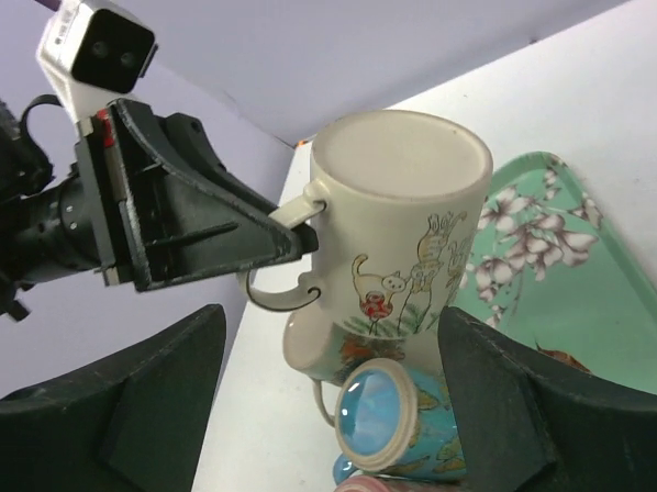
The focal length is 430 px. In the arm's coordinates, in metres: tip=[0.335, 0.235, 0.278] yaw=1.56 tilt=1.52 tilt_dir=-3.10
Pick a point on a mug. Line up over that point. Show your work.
Mug: pixel (394, 192)
Spot straight below the gripper: (621, 446)
Error right in the image ≈ 0.008 m (as if seen from straight overhead; perspective puts the point's pixel left of the landing spot)
Error up in the image ≈ 0.076 m
Image right, in the arm's axes = (cos(yaw), sin(yaw)) = (cos(1.56), sin(1.56)) = (0.011, 1.000)
Image up, in the arm's axes = (-sin(yaw), cos(yaw)) = (-1.000, 0.011)
Move = error right × image right + error up × image up = 0.008 × (0.011, 1.000) + 0.076 × (-1.000, 0.011) = (-0.076, 0.009) m
Goal = tip + move = (0.335, 0.235) + (-0.076, 0.009) = (0.259, 0.244) m
Distance to move = √((-0.076)² + 0.009²) = 0.077 m
Already lined up (within 0.02 m)? 0.077 ≥ 0.02, so no
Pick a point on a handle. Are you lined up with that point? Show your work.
Handle: pixel (310, 203)
Spot straight below the gripper: (621, 446)
Error right in the image ≈ -0.030 m
Error up in the image ≈ 0.082 m
Image right, in the arm's axes = (cos(yaw), sin(yaw)) = (cos(1.56), sin(1.56)) = (0.011, 1.000)
Image up, in the arm's axes = (-sin(yaw), cos(yaw)) = (-1.000, 0.011)
Move = error right × image right + error up × image up = -0.030 × (0.011, 1.000) + 0.082 × (-1.000, 0.011) = (-0.082, -0.029) m
Goal = tip + move = (0.335, 0.235) + (-0.082, -0.029) = (0.253, 0.206) m
Distance to move = √((-0.082)² + (-0.029)²) = 0.087 m
Lined up (within 0.02 m)? 0.087 ≥ 0.02, so no
